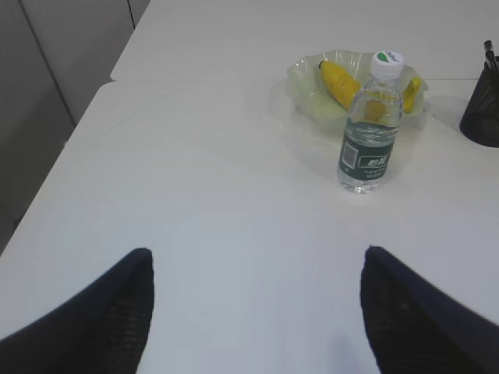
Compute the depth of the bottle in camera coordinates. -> 42.3 cm
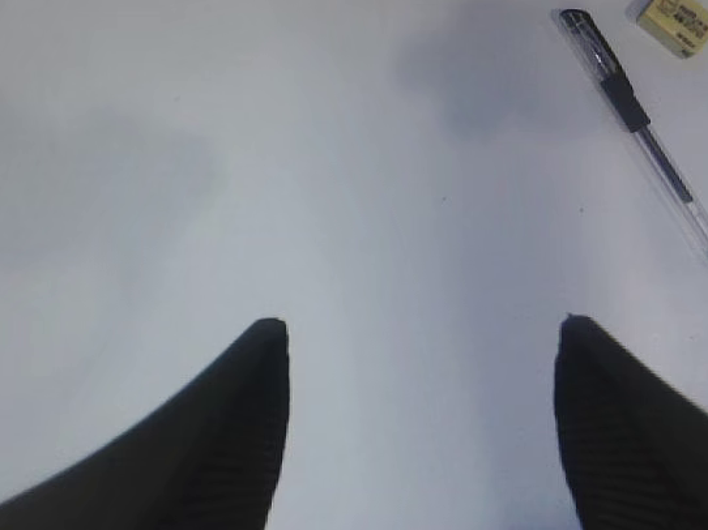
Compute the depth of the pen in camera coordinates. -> 31.2 cm
